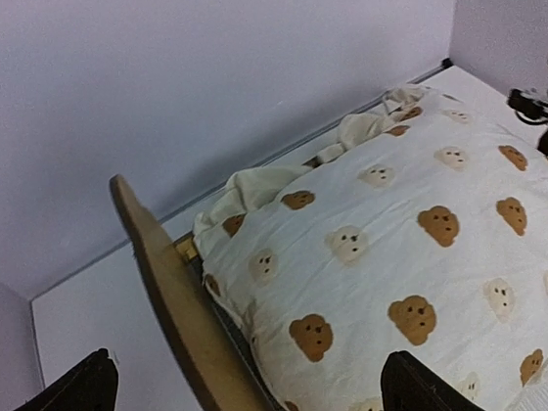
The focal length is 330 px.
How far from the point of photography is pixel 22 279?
1.589 feet

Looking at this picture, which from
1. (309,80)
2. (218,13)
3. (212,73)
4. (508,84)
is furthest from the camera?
(508,84)

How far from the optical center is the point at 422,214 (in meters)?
0.272

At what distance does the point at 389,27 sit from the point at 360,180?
0.460 meters

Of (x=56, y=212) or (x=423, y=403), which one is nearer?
(x=423, y=403)

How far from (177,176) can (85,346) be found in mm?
329

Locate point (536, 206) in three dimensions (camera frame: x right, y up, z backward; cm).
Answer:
(26.2, -0.2, -26.1)

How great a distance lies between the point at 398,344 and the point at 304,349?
0.248ft

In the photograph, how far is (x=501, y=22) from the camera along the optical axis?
56.6 cm

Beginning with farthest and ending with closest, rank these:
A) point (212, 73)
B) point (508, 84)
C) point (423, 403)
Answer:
point (508, 84) → point (212, 73) → point (423, 403)

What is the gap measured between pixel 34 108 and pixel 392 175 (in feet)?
1.407

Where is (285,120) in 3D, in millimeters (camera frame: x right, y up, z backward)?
(22, 156, -603)

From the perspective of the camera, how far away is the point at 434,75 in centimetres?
71.9

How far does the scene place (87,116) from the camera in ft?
1.278

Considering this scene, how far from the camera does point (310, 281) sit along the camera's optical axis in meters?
0.274

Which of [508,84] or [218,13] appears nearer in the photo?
[218,13]

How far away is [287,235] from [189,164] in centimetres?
30.6

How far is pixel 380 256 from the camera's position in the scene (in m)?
0.263

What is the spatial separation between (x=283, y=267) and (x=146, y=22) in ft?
1.099

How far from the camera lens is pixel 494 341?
0.204m

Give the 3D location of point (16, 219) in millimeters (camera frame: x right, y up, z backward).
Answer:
(-401, -23, -411)

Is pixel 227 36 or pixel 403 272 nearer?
pixel 403 272

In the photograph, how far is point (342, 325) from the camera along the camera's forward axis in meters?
0.249
